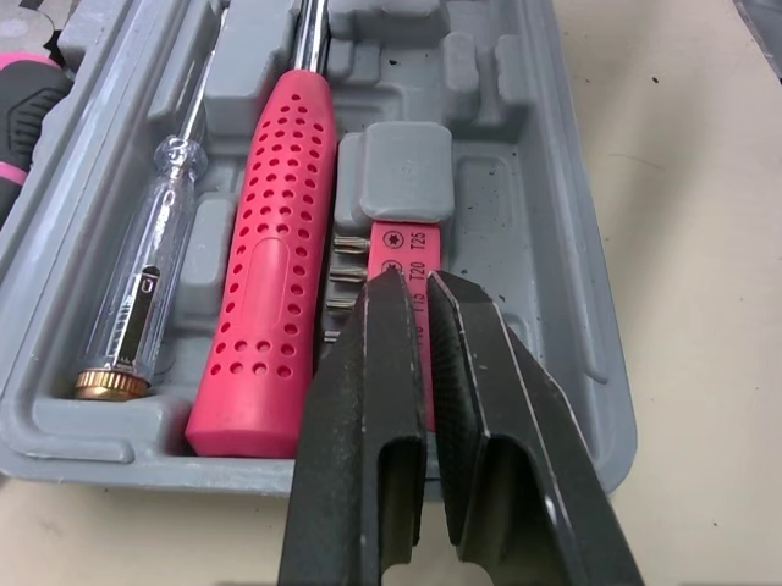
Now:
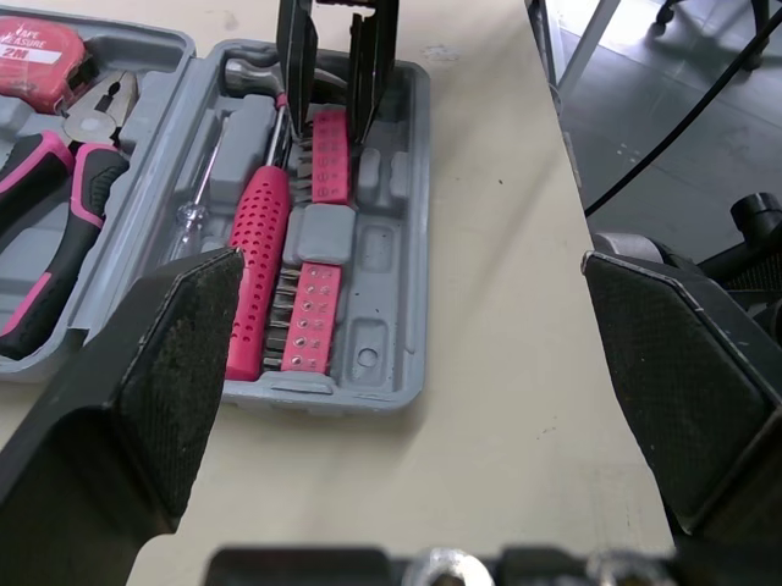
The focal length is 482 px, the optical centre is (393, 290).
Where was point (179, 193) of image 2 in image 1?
[154, 121]
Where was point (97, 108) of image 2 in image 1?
[23, 4]
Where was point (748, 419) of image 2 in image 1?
on the gripper
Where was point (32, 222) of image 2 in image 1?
out of view
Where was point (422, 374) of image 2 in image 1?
[631, 425]
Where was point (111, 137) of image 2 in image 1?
[46, 45]
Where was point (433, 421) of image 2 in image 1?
[640, 505]
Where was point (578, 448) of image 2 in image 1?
out of view
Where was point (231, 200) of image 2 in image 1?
[242, 132]
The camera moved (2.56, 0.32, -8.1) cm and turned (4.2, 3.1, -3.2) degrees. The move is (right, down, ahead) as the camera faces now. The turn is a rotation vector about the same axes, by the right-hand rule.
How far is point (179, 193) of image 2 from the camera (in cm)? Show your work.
Match in image 1: (154, 121)
Lens distortion: small
Corrected for the turn = (154, 121) rotated by (-4.2, -3.1, 3.2) degrees = (136, 142)
Disparity in y = 142 - 193 = -51 px
Pixels from centre = 142 - 290 = -148 px
Depth = (focal length × move down - pixels from centre × move ahead) / disparity = (482 × 0.32 - (-148) × (-8.1)) / (-51) = (154.24 - 1198.8) / (-51) = -1044.56 / (-51) = 20.5 cm
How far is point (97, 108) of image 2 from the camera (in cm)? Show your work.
Match in image 1: (23, 4)
Lens distortion: small
Corrected for the turn = (23, 4) rotated by (-4.2, -3.1, 3.2) degrees = (13, 18)
Disparity in y = 18 - 108 = -90 px
Pixels from centre = 18 - 290 = -272 px
Depth = (focal length × move down - pixels from centre × move ahead) / disparity = (482 × 0.32 - (-272) × (-8.1)) / (-90) = (154.24 - 2203.2) / (-90) = -2048.96 / (-90) = 22.8 cm
